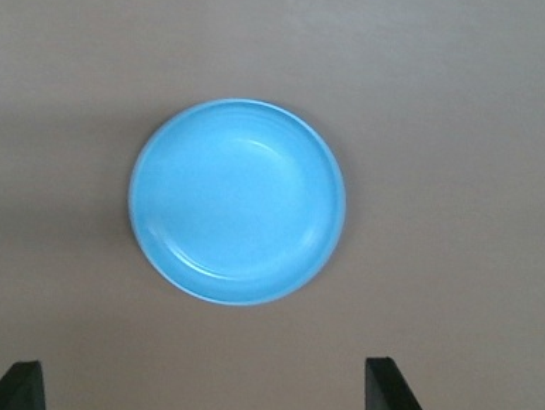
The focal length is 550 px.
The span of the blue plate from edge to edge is 20.0 cm.
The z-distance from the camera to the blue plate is 52.5 cm.
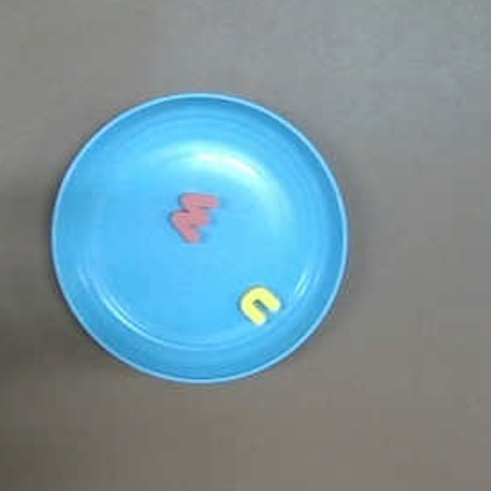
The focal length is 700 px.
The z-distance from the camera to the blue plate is 48.4 cm.
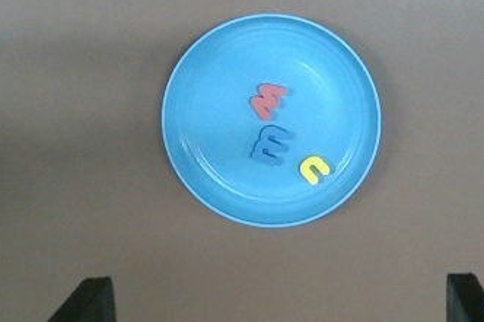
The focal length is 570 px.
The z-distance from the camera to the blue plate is 52.5 cm.
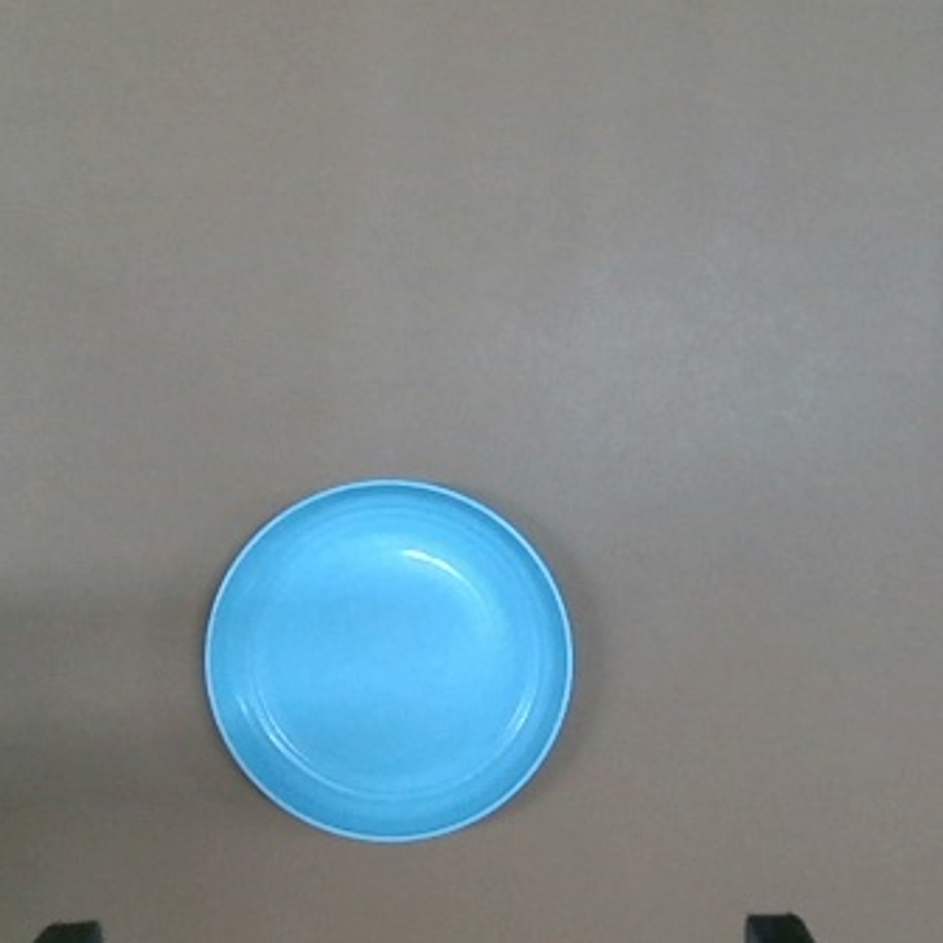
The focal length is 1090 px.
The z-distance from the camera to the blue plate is 60.4 cm.
